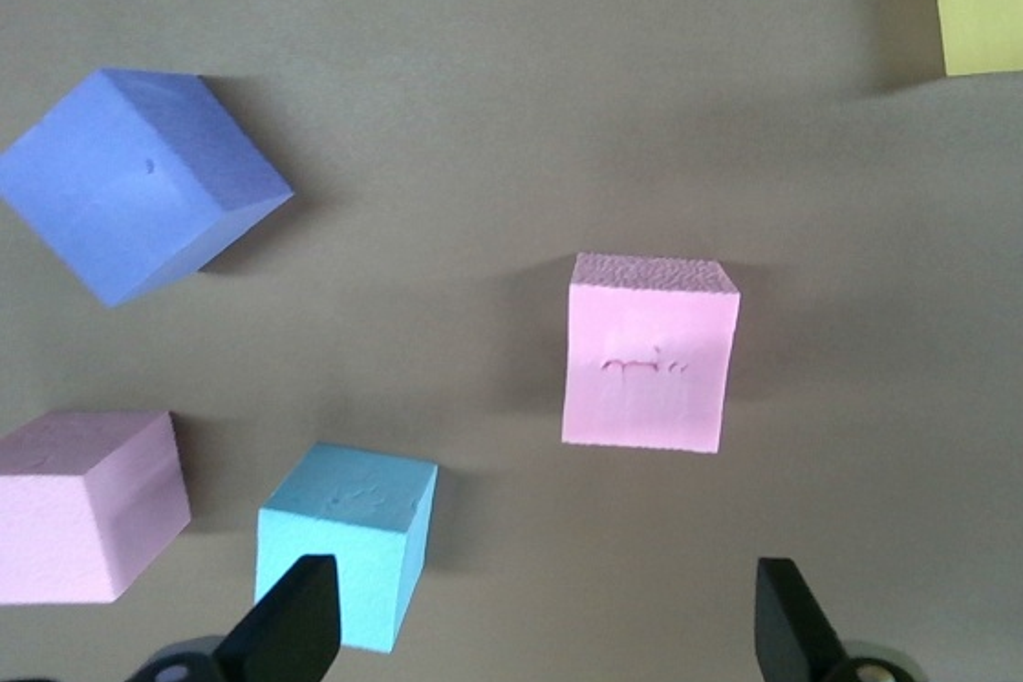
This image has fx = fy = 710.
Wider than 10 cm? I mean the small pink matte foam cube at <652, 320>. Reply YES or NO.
NO
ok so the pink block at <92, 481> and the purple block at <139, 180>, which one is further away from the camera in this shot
The pink block
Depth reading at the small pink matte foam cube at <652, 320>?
25.6 cm
